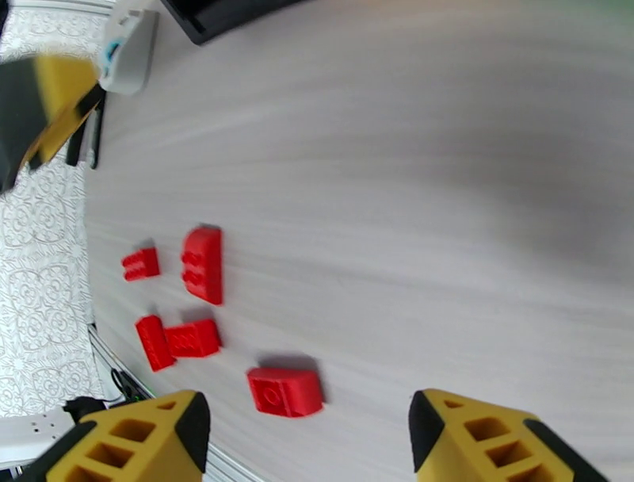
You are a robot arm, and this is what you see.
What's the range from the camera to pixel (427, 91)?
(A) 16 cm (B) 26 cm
A
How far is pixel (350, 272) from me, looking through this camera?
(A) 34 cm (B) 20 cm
B
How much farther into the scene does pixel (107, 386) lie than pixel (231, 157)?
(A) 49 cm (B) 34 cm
B
